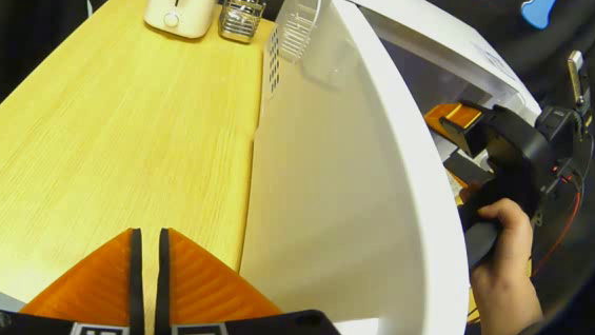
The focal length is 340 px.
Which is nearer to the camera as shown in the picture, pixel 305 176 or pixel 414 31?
pixel 305 176

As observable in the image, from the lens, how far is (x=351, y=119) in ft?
0.754

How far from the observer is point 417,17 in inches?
15.65

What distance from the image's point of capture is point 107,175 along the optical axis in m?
0.329

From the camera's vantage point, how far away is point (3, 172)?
0.837ft

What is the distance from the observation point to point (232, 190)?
1.341 feet

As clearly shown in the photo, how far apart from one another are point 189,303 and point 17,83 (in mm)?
666

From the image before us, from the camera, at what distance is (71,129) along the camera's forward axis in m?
0.331

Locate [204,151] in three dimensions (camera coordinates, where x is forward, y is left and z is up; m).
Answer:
(0.421, 0.119, 0.023)

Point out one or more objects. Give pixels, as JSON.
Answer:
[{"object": "glass jar", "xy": [240, 17]}]

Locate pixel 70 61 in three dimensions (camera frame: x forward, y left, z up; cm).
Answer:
(38.4, 32.7, 17.1)

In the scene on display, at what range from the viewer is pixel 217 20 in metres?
0.641

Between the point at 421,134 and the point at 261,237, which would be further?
the point at 261,237

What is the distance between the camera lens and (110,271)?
9.9 cm

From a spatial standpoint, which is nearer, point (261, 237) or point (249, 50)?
point (261, 237)

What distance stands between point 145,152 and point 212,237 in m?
0.142

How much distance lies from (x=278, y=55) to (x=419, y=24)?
0.221 metres

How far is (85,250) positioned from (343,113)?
269 millimetres
